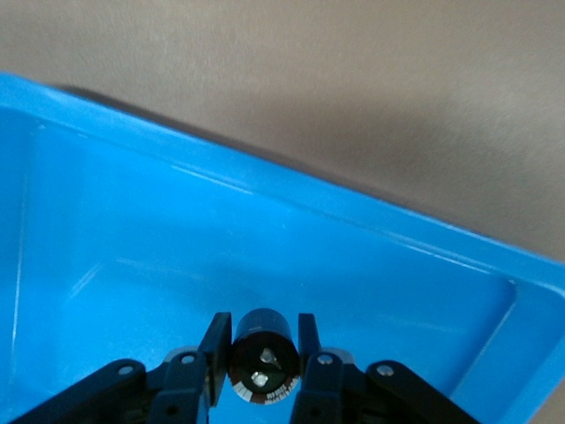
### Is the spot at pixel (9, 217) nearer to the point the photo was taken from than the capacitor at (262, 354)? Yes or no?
no

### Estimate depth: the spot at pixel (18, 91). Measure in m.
about 0.140 m

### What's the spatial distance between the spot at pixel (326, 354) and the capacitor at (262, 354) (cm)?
about 3.0 cm

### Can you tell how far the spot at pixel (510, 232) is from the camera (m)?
about 0.191 m

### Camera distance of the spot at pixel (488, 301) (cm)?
about 20.5 cm

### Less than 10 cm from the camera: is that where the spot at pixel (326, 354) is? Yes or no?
no

